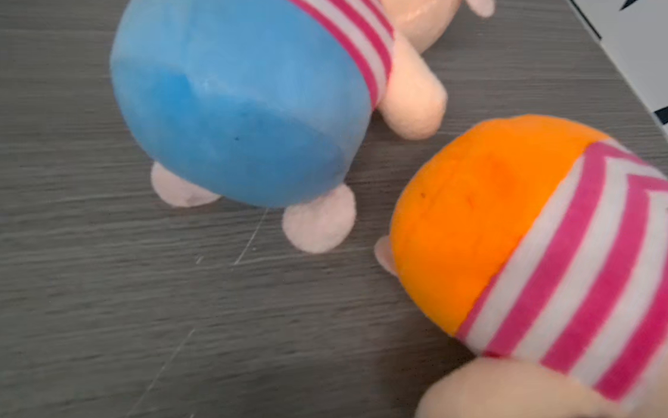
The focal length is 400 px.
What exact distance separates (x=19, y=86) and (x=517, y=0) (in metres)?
0.317

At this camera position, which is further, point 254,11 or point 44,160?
point 44,160

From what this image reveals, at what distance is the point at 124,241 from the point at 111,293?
0.063 feet

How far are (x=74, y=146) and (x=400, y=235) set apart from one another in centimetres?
14.1

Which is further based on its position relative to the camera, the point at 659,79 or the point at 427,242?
the point at 659,79

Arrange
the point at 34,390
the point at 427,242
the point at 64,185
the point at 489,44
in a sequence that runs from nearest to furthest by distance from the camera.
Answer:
the point at 427,242 < the point at 34,390 < the point at 64,185 < the point at 489,44

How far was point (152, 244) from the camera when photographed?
0.157 metres

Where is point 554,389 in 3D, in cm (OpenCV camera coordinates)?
(5.2, 4.0, 8.8)

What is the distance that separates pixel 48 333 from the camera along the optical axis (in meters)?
0.139

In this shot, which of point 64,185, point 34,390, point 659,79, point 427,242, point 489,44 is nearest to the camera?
point 427,242

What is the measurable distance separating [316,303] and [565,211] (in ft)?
0.291

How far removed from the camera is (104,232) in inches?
6.24

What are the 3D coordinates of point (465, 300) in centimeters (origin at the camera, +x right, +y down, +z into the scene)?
(3.5, 2.3, 10.2)

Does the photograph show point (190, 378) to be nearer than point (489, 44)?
Yes

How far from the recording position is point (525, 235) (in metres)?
0.094

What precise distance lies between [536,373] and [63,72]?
225 mm

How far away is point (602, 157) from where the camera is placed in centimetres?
9.8

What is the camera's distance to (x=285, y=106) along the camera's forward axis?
118 millimetres

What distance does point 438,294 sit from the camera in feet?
0.355

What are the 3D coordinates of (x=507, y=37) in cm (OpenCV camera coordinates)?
(12.2, -11.2, 26.6)

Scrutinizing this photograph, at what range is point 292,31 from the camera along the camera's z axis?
121mm

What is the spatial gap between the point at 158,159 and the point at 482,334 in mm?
108

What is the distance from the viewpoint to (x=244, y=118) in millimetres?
118
